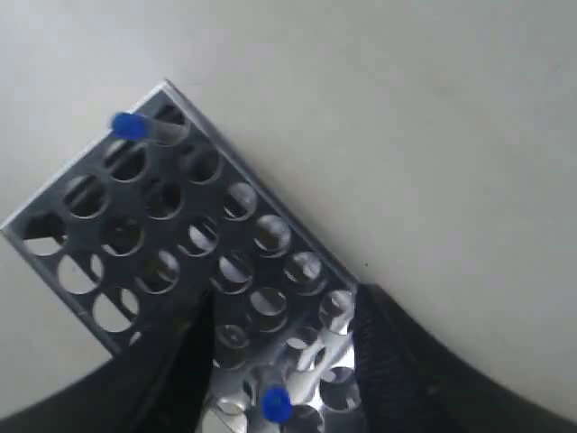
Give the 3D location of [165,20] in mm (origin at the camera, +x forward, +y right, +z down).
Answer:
(312, -85, -124)

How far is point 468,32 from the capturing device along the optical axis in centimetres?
30.9

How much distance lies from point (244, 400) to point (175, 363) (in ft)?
0.493

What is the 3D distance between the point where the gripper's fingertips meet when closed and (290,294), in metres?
0.098

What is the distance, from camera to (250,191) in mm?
220

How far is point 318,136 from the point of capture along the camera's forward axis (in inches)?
12.04

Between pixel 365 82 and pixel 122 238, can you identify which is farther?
pixel 365 82

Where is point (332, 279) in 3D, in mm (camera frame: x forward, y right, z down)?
(216, 22, 40)

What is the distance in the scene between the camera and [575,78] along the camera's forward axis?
12.06 inches

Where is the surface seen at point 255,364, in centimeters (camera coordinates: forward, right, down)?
(21.6, -1.5, 8.1)

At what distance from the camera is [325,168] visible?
0.999 ft

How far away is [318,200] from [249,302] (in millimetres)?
107

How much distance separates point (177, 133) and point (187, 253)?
0.059 meters

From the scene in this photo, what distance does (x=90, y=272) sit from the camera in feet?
0.711

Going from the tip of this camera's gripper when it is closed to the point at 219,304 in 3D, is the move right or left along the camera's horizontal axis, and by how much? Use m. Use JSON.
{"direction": "left", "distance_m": 0.032}

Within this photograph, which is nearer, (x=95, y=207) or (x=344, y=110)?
(x=95, y=207)

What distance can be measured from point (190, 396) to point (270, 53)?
25.7 cm

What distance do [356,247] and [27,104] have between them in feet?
0.808

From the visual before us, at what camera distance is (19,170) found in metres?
0.305

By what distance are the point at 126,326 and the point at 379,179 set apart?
0.595 ft

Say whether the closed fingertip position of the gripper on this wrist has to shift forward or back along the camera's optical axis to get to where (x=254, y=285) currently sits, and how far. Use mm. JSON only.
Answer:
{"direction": "forward", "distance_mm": 97}

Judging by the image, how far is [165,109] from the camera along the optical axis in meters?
0.222

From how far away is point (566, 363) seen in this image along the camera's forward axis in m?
0.294

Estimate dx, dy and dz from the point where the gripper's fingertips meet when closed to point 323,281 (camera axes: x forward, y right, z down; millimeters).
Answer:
(96, 18, 9)
